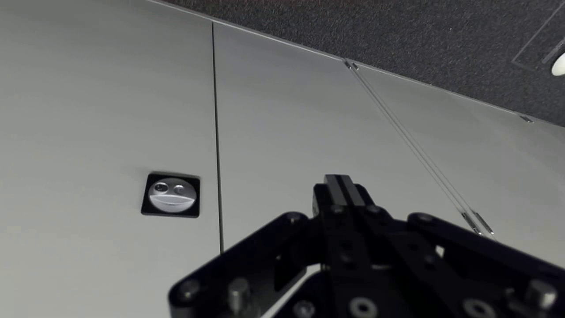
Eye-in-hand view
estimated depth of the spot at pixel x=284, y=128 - 30.9 inches
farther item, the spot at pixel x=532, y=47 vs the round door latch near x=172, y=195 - the spot at pixel x=532, y=47
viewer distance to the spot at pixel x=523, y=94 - 73.0 inches
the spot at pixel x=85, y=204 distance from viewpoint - 17.2 inches
